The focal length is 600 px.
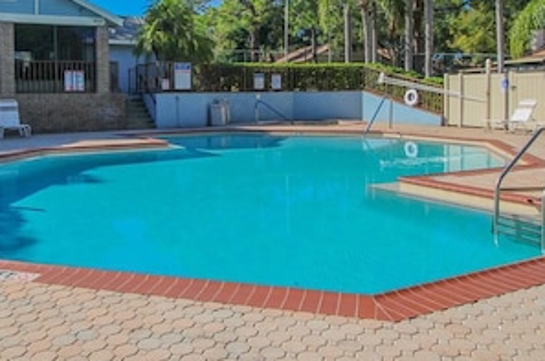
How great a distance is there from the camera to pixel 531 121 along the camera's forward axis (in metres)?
19.2

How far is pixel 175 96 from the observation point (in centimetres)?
2174

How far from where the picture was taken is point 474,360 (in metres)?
3.61

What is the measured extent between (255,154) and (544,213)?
9.67 meters

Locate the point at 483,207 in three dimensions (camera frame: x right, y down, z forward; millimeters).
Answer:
(2981, 344, 9173)

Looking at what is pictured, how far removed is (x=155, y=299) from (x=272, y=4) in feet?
116

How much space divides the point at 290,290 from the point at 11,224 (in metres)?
5.17

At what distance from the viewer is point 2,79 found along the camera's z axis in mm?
18327

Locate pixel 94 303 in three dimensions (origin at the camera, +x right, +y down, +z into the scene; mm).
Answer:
(-1257, 851, 4188)

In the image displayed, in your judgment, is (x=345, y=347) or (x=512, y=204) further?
(x=512, y=204)

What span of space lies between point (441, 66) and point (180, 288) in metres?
32.6

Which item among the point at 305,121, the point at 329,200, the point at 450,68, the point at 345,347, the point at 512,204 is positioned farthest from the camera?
the point at 450,68

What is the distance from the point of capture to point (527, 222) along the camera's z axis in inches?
329

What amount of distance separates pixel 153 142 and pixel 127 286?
1220 cm

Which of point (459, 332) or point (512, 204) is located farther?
point (512, 204)

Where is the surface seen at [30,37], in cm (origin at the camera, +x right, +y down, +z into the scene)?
(-882, -520, 2044)

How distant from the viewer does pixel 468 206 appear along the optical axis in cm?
935

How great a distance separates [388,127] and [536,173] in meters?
10.9

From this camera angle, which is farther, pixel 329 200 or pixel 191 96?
pixel 191 96

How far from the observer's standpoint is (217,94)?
22877mm

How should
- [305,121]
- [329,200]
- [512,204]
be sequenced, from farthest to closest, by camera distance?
[305,121]
[329,200]
[512,204]

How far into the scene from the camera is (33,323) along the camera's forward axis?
381cm

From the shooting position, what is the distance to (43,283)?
4.58 m
